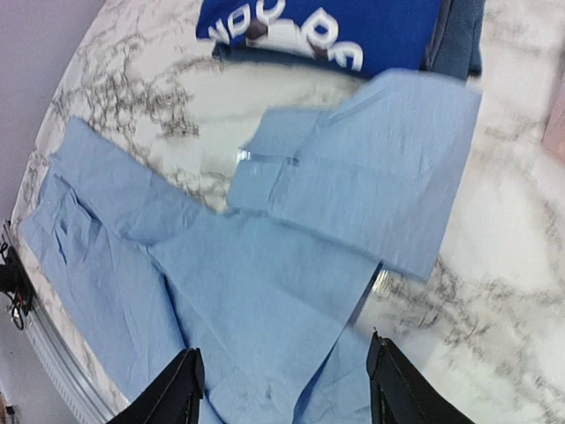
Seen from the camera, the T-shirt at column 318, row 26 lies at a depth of 20cm.
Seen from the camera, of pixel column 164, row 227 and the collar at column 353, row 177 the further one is pixel column 164, row 227.
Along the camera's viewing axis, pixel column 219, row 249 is 26cm out.
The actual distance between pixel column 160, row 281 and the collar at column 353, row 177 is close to 22cm.
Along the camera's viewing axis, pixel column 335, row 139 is 21cm out.
